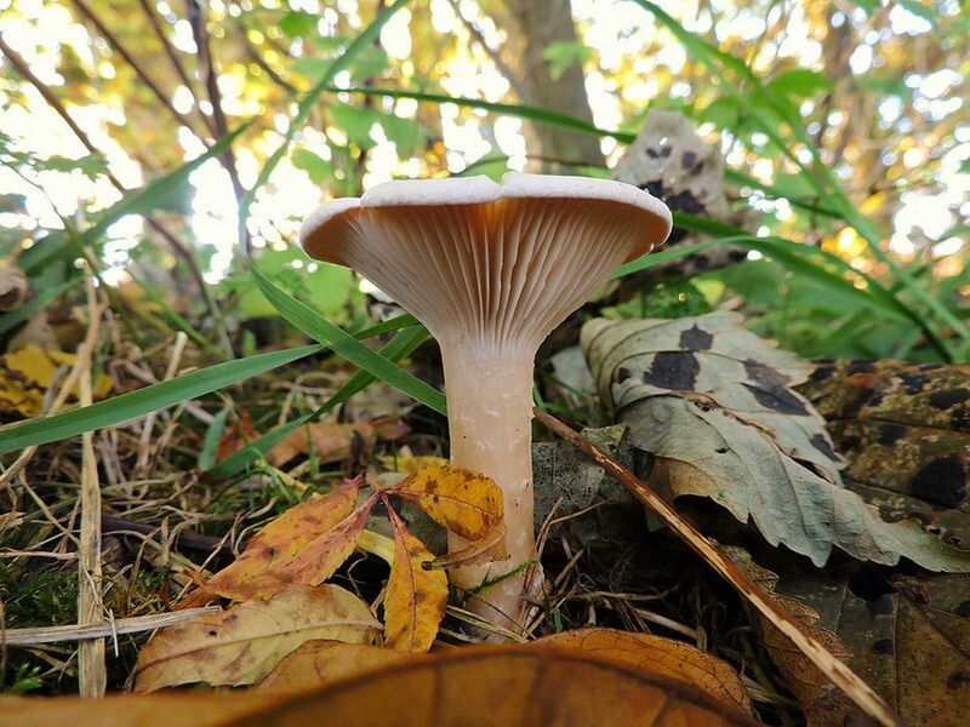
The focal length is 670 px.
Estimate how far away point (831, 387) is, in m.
0.15
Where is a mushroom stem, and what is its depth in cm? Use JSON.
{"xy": [495, 456], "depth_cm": 12.0}
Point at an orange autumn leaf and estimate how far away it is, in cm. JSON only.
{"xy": [251, 637], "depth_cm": 9.1}
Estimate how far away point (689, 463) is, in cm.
12.0
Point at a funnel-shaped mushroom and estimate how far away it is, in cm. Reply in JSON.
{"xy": [490, 304], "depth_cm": 11.7}
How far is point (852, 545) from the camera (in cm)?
10.7
